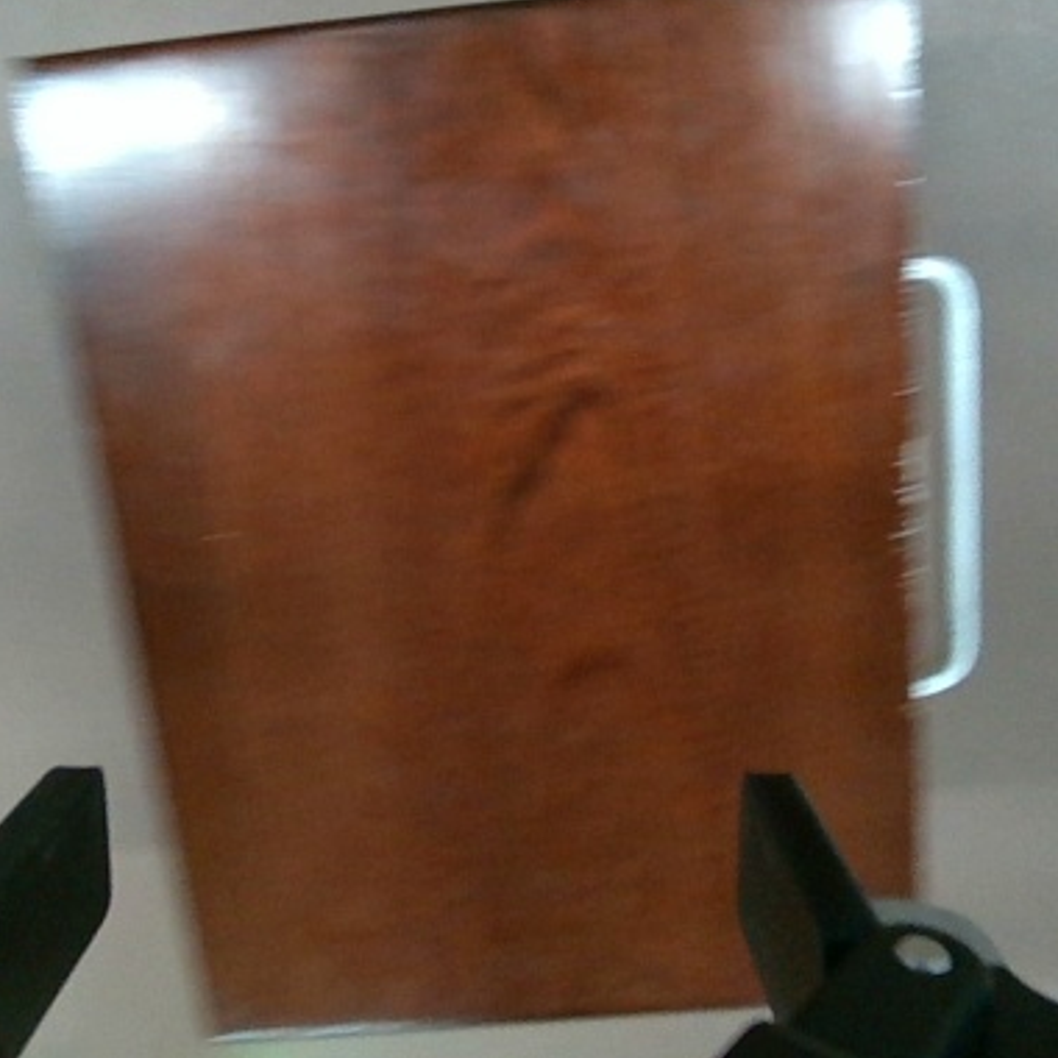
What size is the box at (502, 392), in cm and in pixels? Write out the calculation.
True span ≈ 34.1 cm
Endpoints: (459, 9), (574, 1013)
Span in pixels = √((574 − 459)² + (1013 − 9)²) = 1011 px
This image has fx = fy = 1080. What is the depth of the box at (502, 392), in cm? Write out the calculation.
Distance from the camera = focal length × true span / span in pixels = 1080 × 34.1 / 1011 = 36.4 cm
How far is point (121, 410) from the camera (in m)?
0.339
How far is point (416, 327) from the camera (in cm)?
32.9
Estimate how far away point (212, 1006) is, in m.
0.392
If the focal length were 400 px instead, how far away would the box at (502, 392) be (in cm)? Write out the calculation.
Distance from the camera = focal length × true span / span in pixels = 400 × 34.1 / 1011 = 13.5 cm
